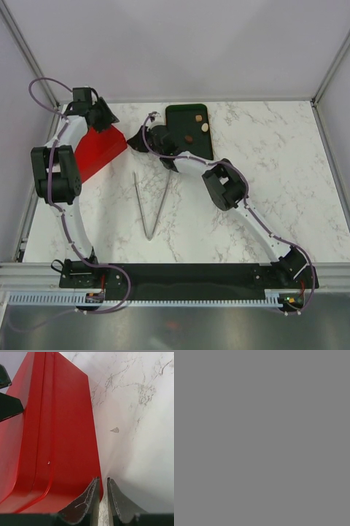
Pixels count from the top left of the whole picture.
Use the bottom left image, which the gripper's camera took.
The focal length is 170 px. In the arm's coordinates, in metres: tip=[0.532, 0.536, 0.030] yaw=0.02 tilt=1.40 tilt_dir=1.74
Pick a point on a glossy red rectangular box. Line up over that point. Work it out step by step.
Glossy red rectangular box: pixel (53, 440)
Going straight down, the gripper lands at: (102, 482)
Gap right in the image ≈ -0.015 m
Gap up in the image ≈ 0.029 m
Image right, in the arm's axes = (cos(yaw), sin(yaw)) = (cos(0.02), sin(0.02)) = (1.000, 0.020)
Image up, in the arm's axes = (-sin(yaw), cos(yaw)) = (-0.020, 1.000)
Move = gap right * image right + gap up * image up = -0.015 * (1.000, 0.020) + 0.029 * (-0.020, 1.000) = (-0.016, 0.029) m
New position = tip + move = (0.532, 0.536) + (-0.016, 0.029) = (0.516, 0.565) m
Length of the move = sqrt((-0.016)^2 + 0.029^2) = 0.033 m
Already lined up (within 0.02 m)? 0.033 >= 0.02, so no
